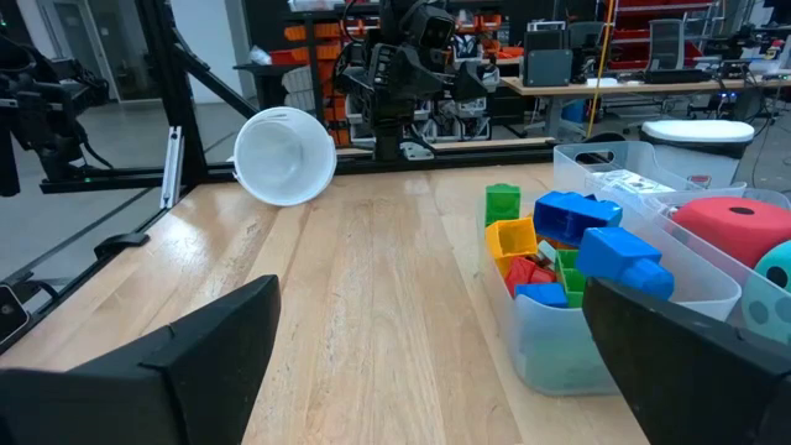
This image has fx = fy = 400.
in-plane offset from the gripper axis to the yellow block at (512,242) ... 96mm to the right and 94mm down.
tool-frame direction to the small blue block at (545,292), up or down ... Down.
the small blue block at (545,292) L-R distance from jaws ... 95mm to the right.
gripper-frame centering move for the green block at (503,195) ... 93mm to the right and 58mm down.
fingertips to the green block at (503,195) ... 307mm.
